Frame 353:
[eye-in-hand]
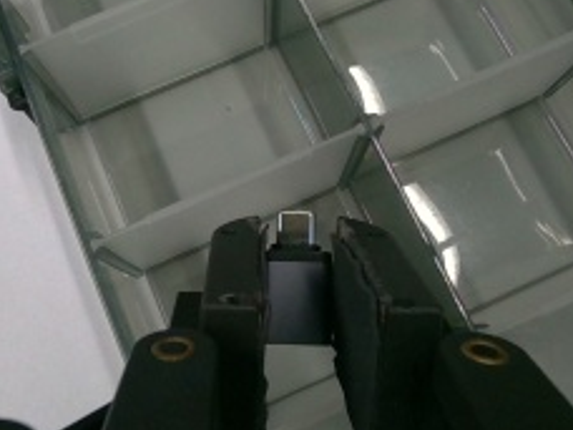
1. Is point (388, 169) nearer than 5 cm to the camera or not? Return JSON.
{"estimate": false}
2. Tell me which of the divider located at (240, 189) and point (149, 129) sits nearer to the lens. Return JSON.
{"estimate": "divider located at (240, 189)"}
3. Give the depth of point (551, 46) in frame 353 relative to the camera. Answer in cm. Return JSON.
{"estimate_cm": 12.3}
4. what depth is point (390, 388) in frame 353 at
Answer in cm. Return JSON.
{"estimate_cm": 7.1}
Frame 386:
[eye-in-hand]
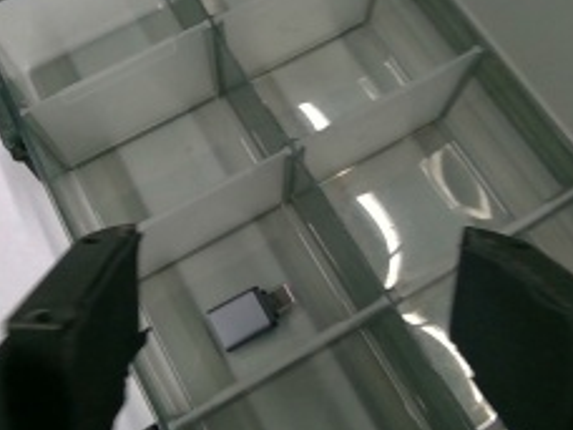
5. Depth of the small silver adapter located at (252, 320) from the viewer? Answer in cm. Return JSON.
{"estimate_cm": 16.9}
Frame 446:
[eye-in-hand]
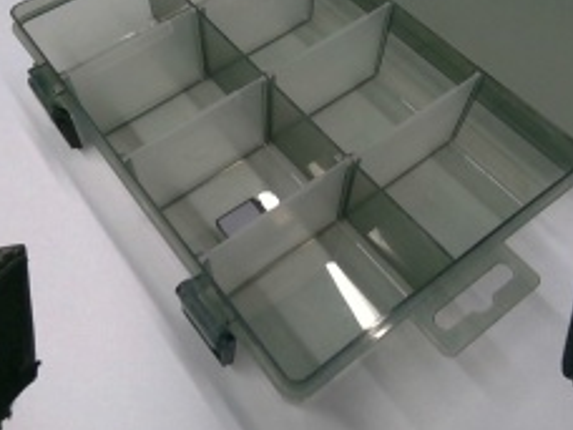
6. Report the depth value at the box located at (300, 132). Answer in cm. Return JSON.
{"estimate_cm": 21.0}
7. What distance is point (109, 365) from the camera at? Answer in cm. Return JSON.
{"estimate_cm": 19.3}
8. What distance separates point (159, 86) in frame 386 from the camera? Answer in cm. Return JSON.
{"estimate_cm": 17.6}
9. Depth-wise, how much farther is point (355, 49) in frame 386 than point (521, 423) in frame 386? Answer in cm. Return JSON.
{"estimate_cm": 12.7}
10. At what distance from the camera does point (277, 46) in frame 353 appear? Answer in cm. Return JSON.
{"estimate_cm": 16.2}
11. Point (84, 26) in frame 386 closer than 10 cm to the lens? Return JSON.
{"estimate": false}
